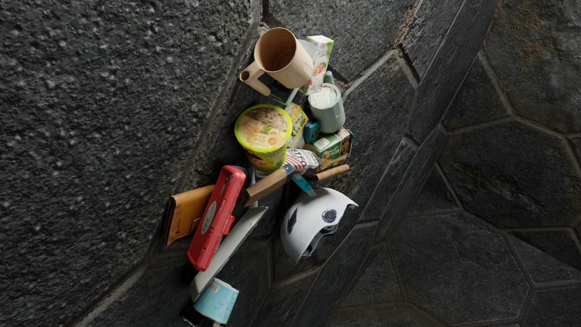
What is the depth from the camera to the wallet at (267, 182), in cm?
87.5
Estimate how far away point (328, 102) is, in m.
1.003
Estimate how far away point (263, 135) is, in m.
0.801
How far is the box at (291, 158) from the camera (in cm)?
99.1
